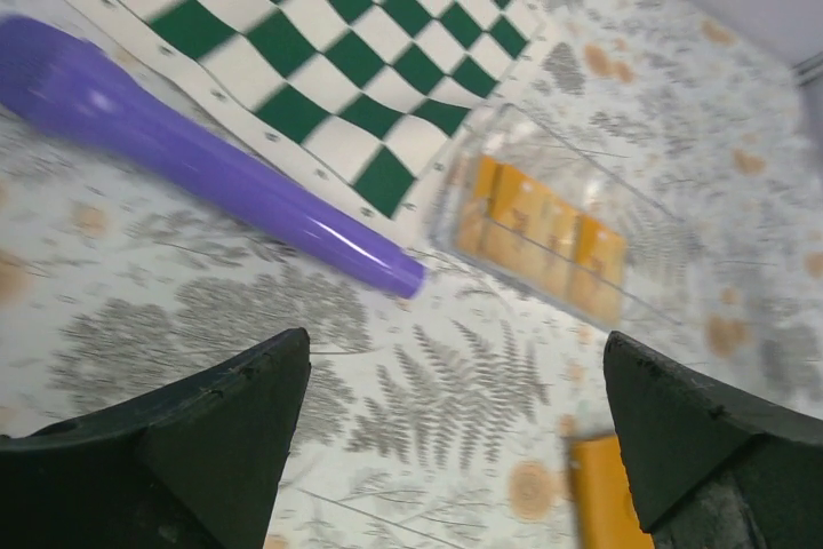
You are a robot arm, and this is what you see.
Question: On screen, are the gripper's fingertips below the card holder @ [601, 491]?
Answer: No.

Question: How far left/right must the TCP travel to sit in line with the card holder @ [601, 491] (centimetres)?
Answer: From here, 10.5 centimeters right.

